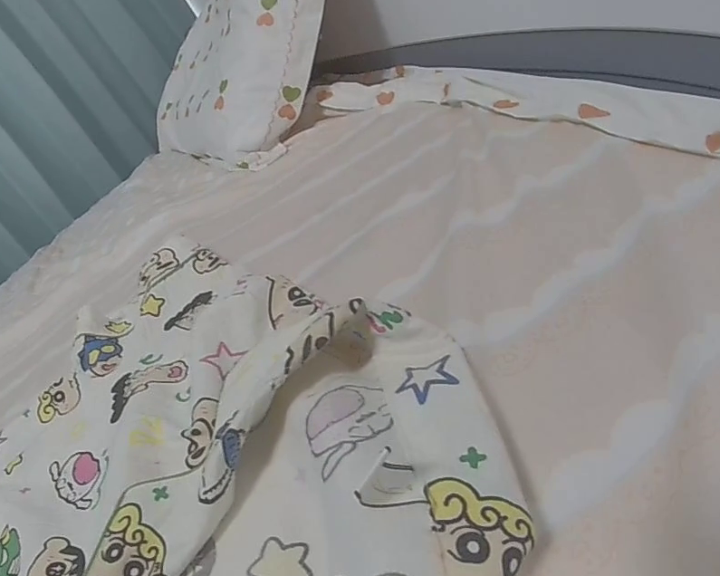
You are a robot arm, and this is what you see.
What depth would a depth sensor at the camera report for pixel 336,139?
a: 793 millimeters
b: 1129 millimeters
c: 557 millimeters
c
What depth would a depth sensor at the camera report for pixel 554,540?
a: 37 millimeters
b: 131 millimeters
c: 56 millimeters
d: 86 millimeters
b
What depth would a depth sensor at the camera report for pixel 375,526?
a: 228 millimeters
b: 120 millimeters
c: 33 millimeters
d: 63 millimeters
b
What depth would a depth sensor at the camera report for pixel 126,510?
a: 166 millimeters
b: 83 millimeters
a
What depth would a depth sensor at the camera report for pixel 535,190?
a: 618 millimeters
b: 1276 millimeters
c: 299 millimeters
c
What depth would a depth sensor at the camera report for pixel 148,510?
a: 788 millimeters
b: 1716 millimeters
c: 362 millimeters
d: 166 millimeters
d
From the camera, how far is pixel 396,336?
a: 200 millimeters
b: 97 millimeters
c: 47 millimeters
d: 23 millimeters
a
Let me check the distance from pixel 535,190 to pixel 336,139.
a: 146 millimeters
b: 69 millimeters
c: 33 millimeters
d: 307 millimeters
d
